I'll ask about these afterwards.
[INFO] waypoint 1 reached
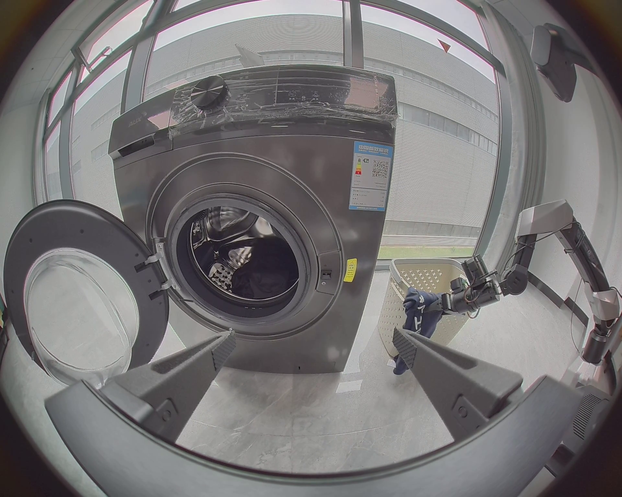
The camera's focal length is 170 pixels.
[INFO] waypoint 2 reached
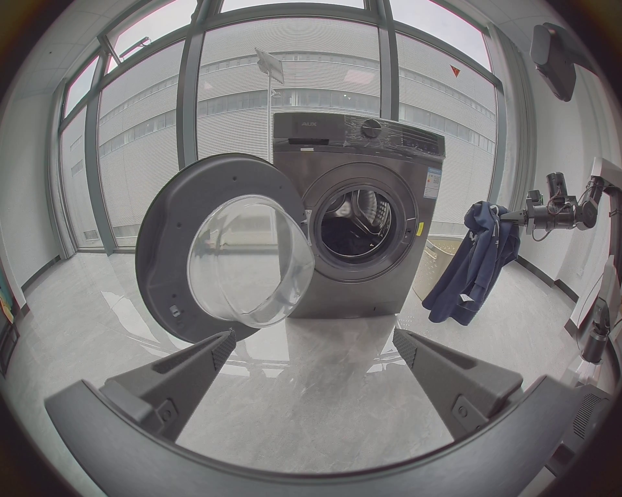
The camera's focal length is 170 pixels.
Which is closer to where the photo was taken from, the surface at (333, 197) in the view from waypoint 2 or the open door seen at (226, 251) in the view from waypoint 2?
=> open door seen at (226, 251) in the view from waypoint 2
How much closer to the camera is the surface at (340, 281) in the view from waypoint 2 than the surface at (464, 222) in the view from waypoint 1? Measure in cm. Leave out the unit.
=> 45.9
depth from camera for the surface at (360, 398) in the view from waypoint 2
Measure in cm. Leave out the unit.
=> 44.2
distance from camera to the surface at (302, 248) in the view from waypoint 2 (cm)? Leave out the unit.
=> 41.6
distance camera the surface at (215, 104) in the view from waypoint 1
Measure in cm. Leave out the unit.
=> 18.6
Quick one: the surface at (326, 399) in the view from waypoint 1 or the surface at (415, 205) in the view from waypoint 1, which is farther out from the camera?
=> surface at (415, 205) in the view from waypoint 1
